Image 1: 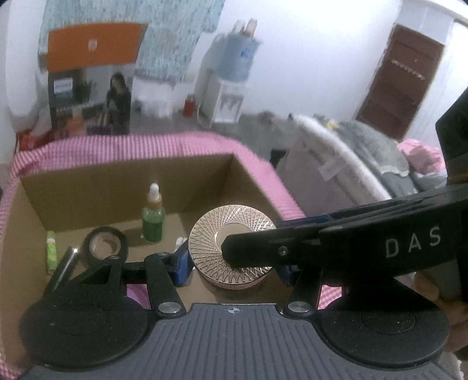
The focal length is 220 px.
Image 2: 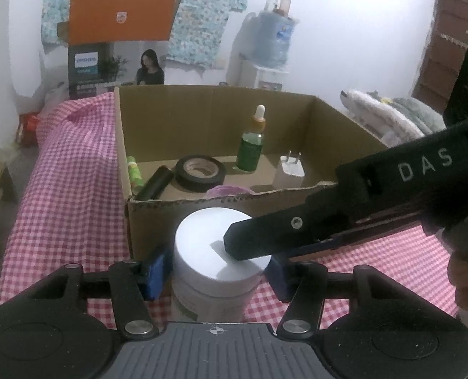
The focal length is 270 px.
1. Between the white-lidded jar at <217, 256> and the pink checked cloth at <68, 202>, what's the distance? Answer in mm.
224 millimetres
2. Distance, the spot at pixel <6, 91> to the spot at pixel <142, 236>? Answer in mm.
1290 millimetres
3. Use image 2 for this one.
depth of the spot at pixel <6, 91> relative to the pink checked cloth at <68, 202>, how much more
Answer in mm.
579 millimetres
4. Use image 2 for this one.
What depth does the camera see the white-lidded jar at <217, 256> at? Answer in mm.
112 millimetres
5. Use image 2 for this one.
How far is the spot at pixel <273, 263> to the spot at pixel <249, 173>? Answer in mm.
259 millimetres
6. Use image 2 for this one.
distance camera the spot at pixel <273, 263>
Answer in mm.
114 millimetres
